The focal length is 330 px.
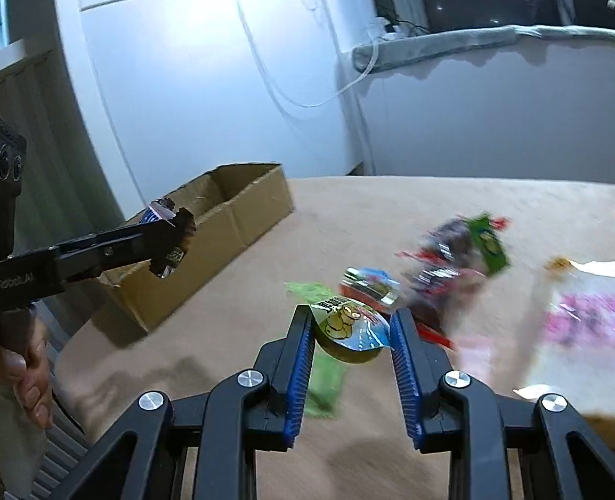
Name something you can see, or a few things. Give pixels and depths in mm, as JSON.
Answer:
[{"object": "box", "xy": [235, 227], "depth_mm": 363}, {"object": "round snack cup", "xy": [371, 285], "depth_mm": 238}, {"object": "wrapped bread loaf", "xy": [608, 339], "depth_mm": 106}, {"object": "small yellow-green snack packet", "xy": [349, 328], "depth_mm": 107}]

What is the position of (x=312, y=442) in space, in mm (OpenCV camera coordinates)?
(0, 108, 163)

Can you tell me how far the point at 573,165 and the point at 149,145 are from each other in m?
0.872

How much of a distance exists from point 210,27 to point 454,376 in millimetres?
621

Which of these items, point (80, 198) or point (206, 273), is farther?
point (80, 198)

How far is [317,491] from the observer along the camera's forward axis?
13.6 cm

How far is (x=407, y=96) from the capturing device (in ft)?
2.420

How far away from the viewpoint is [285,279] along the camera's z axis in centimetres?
30.9

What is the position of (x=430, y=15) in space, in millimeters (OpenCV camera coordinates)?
(533, -1078, 1151)

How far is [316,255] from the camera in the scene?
0.327 metres

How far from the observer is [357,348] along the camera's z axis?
0.333ft

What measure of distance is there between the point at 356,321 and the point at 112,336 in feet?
1.041

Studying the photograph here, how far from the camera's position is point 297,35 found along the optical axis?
25.47 inches

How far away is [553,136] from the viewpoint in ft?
1.855

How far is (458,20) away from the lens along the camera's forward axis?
3.583 feet

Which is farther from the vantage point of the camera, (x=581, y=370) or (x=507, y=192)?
(x=507, y=192)

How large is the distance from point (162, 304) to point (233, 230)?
0.114 metres

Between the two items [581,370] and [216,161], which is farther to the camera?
[216,161]
